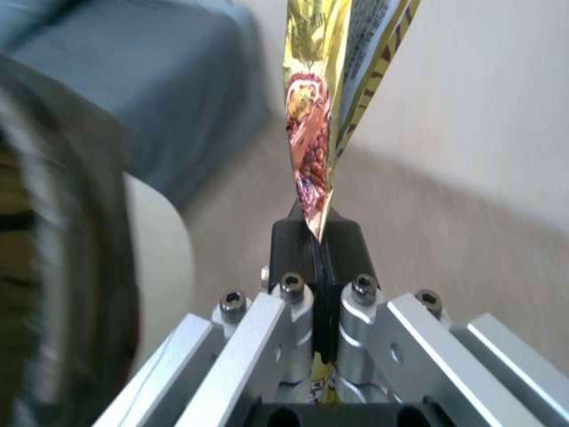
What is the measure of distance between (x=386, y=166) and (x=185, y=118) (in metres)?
0.53

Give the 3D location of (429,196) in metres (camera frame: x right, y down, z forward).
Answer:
(0.342, -0.035, 0.692)

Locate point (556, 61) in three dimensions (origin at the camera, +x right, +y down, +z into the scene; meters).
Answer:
(0.461, -0.197, 0.495)

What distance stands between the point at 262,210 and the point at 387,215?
312 millimetres

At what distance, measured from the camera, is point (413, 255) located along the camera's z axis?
24.33 inches

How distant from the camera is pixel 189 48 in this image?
718 millimetres

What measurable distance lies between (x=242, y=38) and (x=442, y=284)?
72.2 cm

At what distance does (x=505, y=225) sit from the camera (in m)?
0.61

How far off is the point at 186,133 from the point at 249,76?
0.30 meters

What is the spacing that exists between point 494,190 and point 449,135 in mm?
137

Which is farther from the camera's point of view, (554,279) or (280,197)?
(280,197)

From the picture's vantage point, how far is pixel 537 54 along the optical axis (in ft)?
1.65

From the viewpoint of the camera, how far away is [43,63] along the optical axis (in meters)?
0.78

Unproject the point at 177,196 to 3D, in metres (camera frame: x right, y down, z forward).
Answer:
(-0.302, -0.039, 0.808)

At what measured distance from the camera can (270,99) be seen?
38.65 inches

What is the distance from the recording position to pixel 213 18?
0.77 meters

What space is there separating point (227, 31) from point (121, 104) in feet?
1.10

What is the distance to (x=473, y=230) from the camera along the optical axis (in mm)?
619

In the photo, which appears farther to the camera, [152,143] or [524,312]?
[152,143]

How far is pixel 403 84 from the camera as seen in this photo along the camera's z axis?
0.68 meters

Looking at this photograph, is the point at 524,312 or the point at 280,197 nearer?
the point at 524,312
